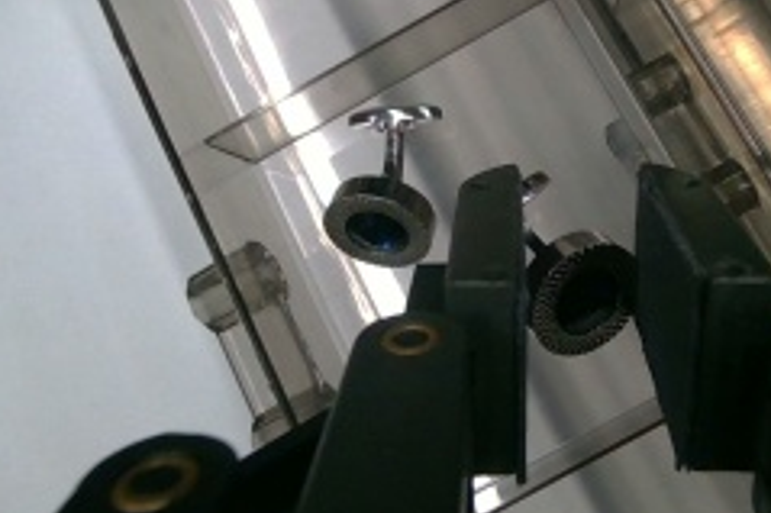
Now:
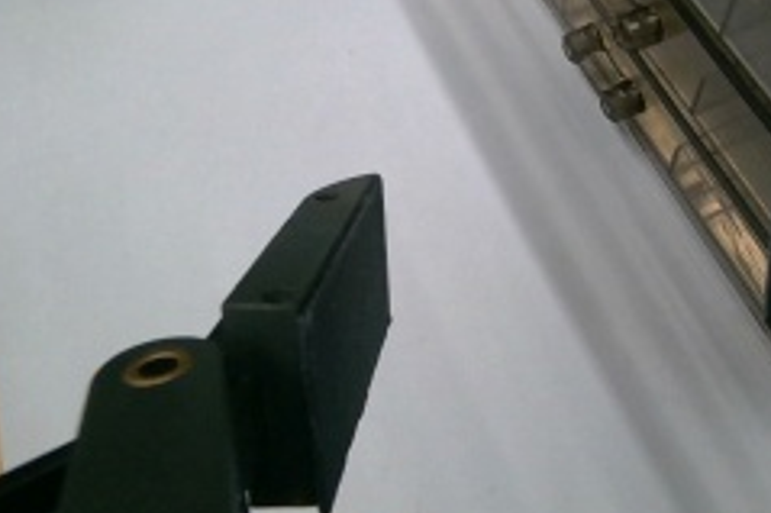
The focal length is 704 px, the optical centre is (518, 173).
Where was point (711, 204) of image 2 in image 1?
out of view
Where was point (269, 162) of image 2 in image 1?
hidden
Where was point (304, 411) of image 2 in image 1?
on the gripper
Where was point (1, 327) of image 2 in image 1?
out of view
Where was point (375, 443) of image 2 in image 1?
out of view
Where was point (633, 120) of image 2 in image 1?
hidden
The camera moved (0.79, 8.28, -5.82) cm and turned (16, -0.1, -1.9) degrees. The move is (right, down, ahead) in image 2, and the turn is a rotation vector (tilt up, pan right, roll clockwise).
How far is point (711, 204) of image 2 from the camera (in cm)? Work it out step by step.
Match in image 1: out of view, so can't triangulate
Depth by eye ≈ 20.3 cm
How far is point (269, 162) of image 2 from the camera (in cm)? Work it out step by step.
Match in image 1: hidden, so can't triangulate
Depth by eye ≈ 23.6 cm
